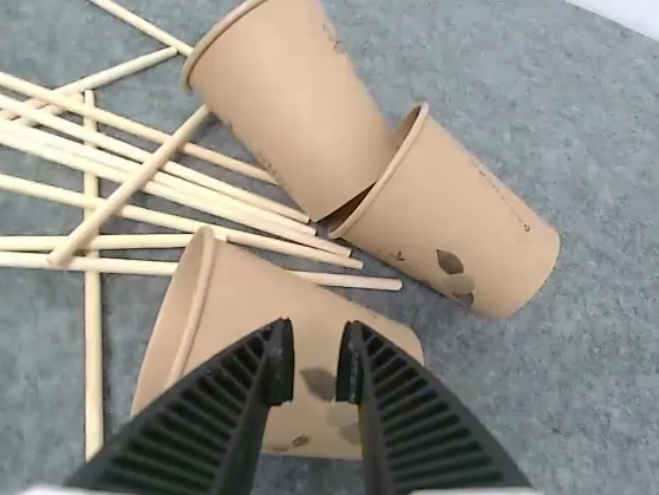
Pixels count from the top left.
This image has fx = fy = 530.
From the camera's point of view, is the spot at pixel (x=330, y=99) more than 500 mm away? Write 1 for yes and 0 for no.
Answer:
0
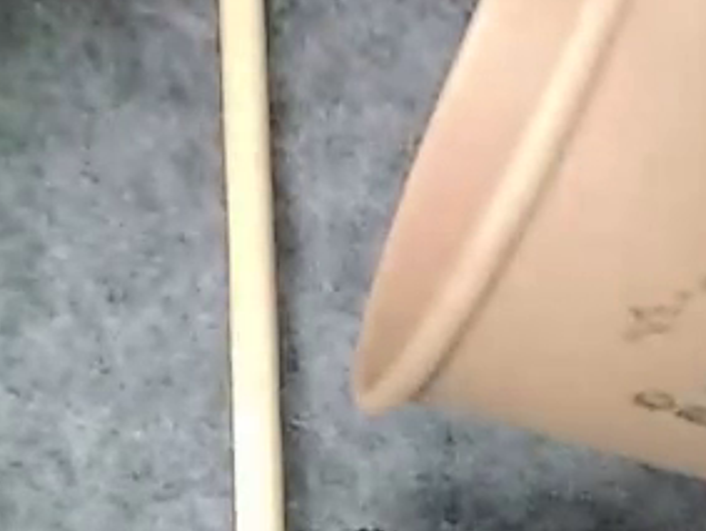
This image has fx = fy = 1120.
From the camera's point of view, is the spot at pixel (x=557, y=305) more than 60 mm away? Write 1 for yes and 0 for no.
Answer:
1
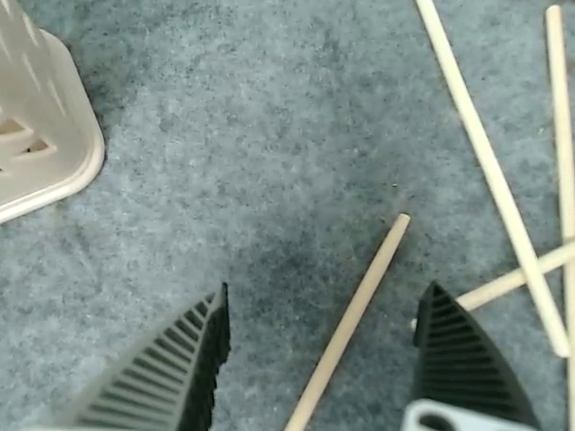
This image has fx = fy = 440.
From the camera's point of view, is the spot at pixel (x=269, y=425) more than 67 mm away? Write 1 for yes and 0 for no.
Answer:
1
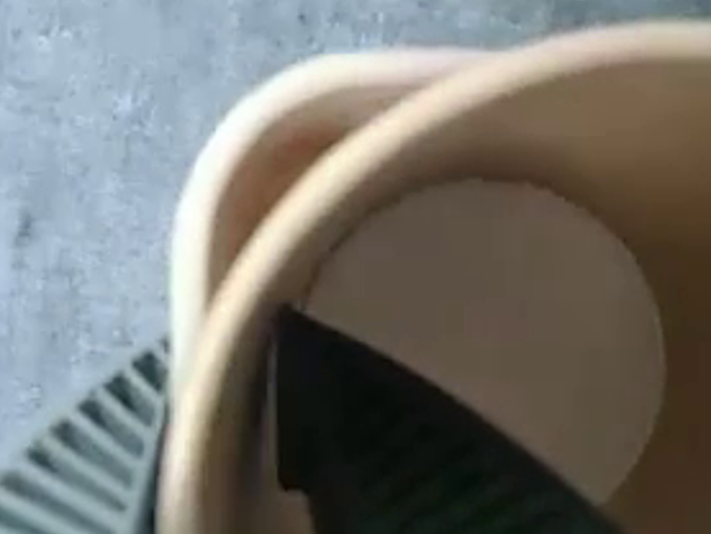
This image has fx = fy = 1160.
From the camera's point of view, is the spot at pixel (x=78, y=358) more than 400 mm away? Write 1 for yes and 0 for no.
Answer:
0
